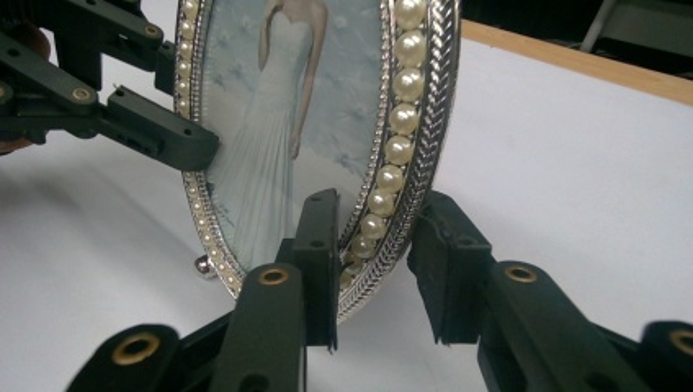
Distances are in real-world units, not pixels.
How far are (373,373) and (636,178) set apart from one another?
0.221 m

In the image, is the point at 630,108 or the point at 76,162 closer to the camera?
the point at 76,162

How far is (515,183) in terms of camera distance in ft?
0.762

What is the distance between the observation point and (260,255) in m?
0.148

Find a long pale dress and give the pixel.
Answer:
(267, 123)

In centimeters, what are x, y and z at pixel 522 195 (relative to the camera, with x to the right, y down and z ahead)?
(11.2, 0.0, 22.6)

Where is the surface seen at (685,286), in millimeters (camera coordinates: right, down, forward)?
(177, 47, 184)

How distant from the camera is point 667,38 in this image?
4.247 ft

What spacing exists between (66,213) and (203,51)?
0.143m

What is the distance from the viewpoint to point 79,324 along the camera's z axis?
0.166m

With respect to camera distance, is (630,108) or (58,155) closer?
(58,155)

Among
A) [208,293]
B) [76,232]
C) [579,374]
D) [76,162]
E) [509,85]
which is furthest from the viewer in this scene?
[509,85]

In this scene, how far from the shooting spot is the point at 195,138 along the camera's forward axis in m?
0.142

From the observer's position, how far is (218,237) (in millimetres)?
168

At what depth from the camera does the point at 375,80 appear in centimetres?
9.0

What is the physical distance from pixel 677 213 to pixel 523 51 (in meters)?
0.229

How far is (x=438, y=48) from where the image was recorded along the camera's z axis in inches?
2.95

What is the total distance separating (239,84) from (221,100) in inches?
0.75
